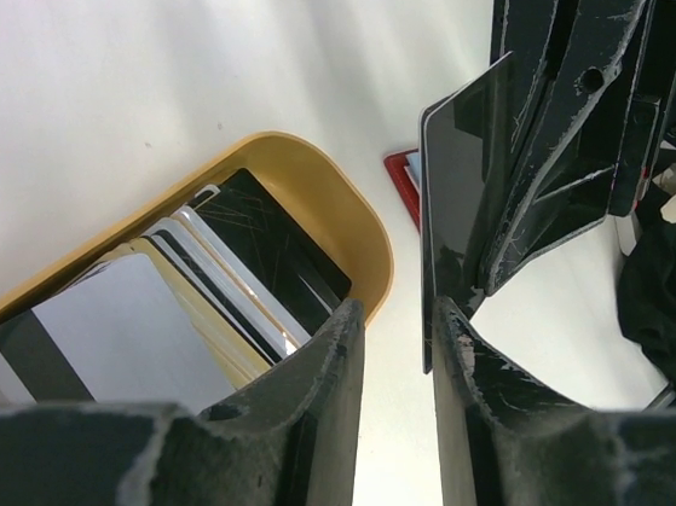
<question>Which of the surface at [446, 38] and the surface at [566, 123] is the camera farther from?</question>
<answer>surface at [446, 38]</answer>
<question>Could you work out the distance between the surface at [633, 250] and the surface at [119, 244] (centimetres)?</question>
<answer>53.3</answer>
<question>How long would a straight line from the surface at [92, 59] to the surface at [446, 38] be (centimetres)?</question>
<answer>33.2</answer>
<question>Check whether the distance from the camera to the surface at [620, 301] exceeds 90 centimeters. Yes or no?</question>
<answer>No</answer>
<question>the surface at [633, 250] or the surface at [92, 59] nearer to camera</question>
<answer>surface at [92, 59]</answer>
<question>Say the depth of the surface at [119, 244]. In centimetres, please.</question>
<answer>20.7</answer>
<question>How far is the surface at [620, 301] to the surface at [634, 158] (centimetres)?</question>
<answer>37.8</answer>
<question>What is the distance between the camera and the surface at [634, 158] (centimetres)?</question>
<answer>19.4</answer>
